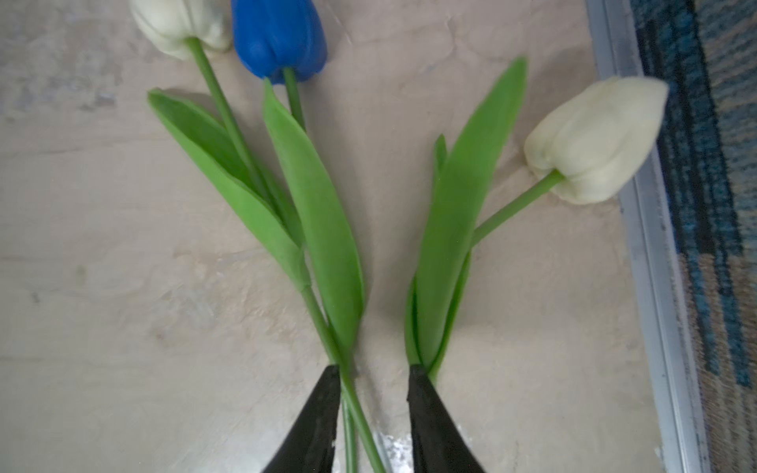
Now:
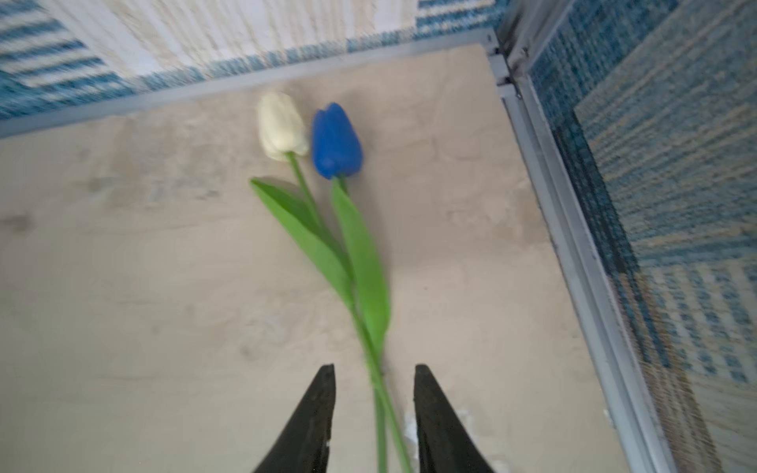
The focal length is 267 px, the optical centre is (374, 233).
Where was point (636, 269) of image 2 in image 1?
[737, 251]
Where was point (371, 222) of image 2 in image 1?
[341, 158]
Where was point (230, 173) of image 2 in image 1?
[129, 69]
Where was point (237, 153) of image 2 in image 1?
[138, 37]
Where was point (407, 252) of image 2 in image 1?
[394, 209]
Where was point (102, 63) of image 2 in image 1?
out of view
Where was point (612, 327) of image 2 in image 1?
[669, 322]
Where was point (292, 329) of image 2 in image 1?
[222, 310]
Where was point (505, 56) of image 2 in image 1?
out of view
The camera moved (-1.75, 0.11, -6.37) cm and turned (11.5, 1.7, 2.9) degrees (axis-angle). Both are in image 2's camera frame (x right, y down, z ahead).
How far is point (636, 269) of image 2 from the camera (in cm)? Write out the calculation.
Same point in image 1: (737, 251)
Lens distortion: small
Corrected for the turn = (737, 251) rotated by (-11.5, -1.7, -2.9) degrees = (726, 286)
Disparity in x = 726 - 636 = 90 px
Pixels from centre = 726 - 374 = 352 px
Depth = (focal length · move right - pixels from centre · move ahead) / disparity = (267 · (-1.75) - 352 · (-6.37)) / 90 = (-467.25 - (-2242.24)) / 90 = 1774.99 / 90 = 19.7 cm
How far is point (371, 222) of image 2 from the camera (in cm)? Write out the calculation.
Same point in image 1: (341, 158)
Lens distortion: small
Corrected for the turn = (341, 158) rotated by (-11.5, -1.7, -2.9) degrees = (332, 215)
Disparity in x = 332 - 371 = -39 px
Pixels from centre = 332 - 374 = -42 px
Depth = (focal length · move right - pixels from centre · move ahead) / disparity = (267 · (-1.75) - (-42) · (-6.37)) / (-39) = (-467.25 - 267.54) / (-39) = -734.79 / (-39) = 18.8 cm
